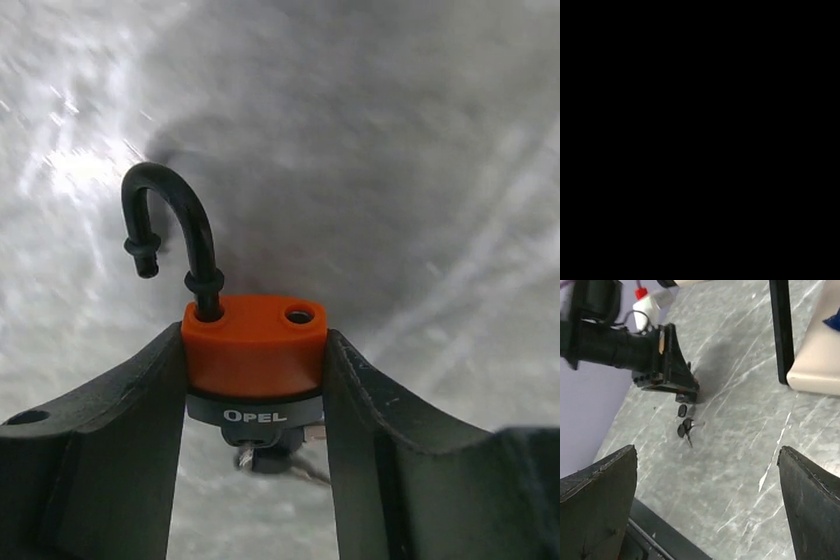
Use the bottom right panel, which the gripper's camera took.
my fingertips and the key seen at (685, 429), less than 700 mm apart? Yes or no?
yes

